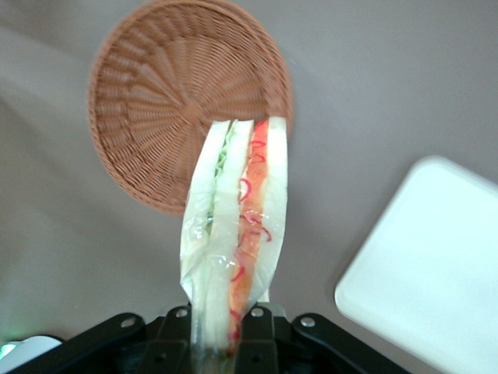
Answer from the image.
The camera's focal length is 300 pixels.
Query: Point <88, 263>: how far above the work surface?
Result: about 0.0 cm
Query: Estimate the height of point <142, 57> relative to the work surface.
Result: about 1.6 cm
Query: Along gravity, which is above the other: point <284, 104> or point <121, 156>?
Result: point <284, 104>
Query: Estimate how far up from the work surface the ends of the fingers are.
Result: about 30.1 cm
